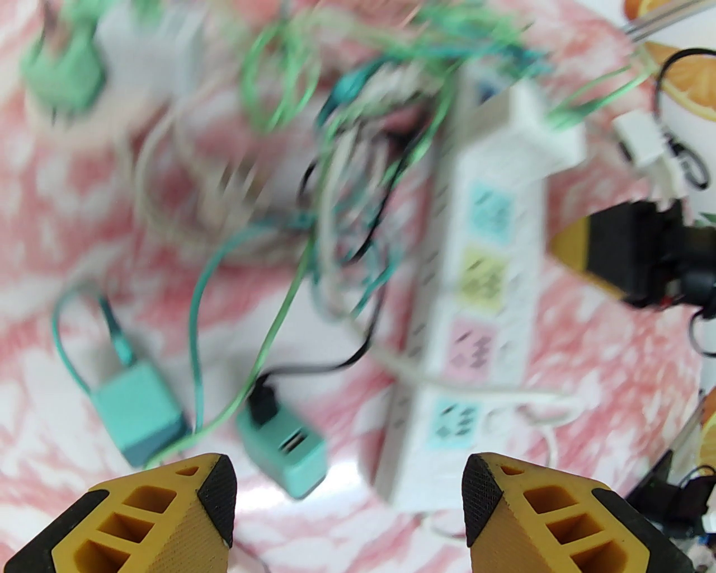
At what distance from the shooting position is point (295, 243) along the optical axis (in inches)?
8.13

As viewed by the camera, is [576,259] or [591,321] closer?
[576,259]

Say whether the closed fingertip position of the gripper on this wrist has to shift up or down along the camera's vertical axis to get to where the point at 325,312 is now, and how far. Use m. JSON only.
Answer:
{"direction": "up", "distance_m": 0.032}

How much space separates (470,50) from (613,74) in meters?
0.318

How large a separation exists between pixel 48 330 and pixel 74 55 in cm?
14.7

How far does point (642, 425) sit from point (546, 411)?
0.225 m

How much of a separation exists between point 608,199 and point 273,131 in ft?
1.071

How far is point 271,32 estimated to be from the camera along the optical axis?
0.635 ft

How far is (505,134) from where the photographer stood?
169 millimetres

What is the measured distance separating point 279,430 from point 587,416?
292mm

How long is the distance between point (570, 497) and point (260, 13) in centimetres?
29.9

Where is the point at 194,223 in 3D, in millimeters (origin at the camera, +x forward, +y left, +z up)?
(191, 82, 35)

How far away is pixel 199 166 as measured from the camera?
18.7cm

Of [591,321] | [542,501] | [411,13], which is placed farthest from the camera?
[591,321]

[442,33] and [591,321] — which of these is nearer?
[442,33]

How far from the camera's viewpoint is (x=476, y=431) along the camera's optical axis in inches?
8.06

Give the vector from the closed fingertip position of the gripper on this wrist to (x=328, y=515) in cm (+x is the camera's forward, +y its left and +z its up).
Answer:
(11.5, 0.6, -9.8)

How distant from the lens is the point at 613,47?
0.361 metres

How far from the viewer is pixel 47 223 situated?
0.530ft

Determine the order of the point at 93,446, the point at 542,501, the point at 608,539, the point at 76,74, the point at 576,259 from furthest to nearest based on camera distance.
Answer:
the point at 576,259, the point at 93,446, the point at 76,74, the point at 542,501, the point at 608,539

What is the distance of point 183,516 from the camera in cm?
6.0

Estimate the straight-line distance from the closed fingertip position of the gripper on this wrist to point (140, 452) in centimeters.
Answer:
11.7

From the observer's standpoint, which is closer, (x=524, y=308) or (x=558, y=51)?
(x=524, y=308)

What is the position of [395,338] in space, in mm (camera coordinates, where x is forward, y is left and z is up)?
(224, -29, -30)

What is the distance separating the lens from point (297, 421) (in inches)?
6.24

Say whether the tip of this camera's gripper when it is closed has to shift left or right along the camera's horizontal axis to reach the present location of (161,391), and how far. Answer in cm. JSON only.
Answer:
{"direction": "left", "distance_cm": 8.4}

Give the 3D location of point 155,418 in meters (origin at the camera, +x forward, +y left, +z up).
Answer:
(0.156, 0.092, -0.062)
